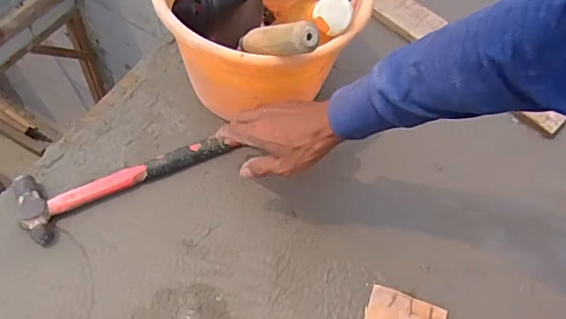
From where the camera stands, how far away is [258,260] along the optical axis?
0.672m

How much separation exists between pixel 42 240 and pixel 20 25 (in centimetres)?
197.1

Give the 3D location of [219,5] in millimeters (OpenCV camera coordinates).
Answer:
(-83, -201, 665)

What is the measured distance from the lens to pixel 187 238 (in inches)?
26.77

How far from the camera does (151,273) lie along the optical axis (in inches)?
25.69

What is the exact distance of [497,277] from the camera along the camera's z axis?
66.8cm

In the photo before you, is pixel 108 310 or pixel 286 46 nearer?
pixel 286 46

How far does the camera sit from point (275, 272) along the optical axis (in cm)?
66.6

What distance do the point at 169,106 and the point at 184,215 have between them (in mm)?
181

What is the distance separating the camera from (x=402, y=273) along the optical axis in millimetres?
677

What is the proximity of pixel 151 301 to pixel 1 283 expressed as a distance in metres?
0.181

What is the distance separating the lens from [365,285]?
0.666 meters

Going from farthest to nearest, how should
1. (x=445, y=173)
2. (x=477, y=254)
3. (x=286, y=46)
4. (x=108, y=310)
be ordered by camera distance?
(x=445, y=173), (x=477, y=254), (x=108, y=310), (x=286, y=46)

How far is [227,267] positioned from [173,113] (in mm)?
251

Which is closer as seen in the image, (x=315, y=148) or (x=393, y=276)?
(x=315, y=148)

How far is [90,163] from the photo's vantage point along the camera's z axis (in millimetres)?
727

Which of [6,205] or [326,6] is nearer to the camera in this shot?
[326,6]

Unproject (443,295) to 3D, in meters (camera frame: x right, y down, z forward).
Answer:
(0.199, 0.167, 0.661)

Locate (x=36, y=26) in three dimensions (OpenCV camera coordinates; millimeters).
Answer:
(-1136, -613, 2327)

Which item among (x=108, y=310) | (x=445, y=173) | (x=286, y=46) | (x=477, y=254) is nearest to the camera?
(x=286, y=46)

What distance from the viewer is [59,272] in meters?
0.645

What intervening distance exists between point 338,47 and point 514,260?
0.355 m
